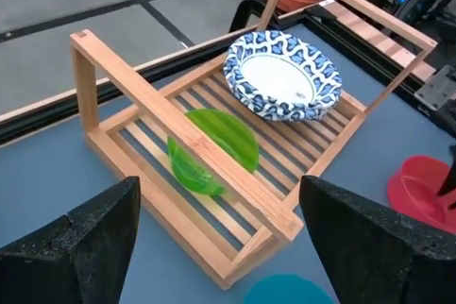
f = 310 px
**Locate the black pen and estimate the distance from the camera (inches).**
No black pen in view

**Euclidean distance, fingertips → the green bowl in inches? Digits only.**
12.5

